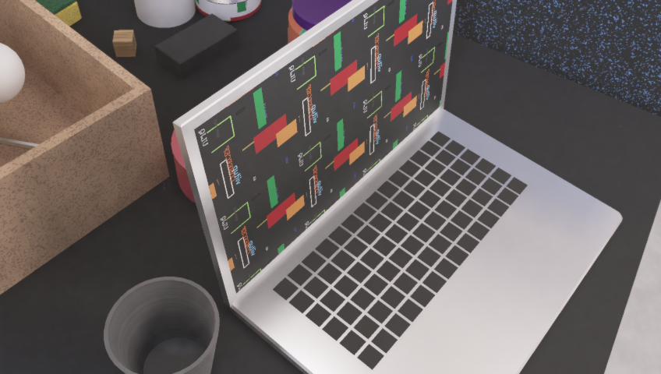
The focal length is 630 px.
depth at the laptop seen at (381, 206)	619 millimeters
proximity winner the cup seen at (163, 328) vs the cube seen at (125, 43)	the cup
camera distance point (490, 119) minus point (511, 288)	152 millimeters
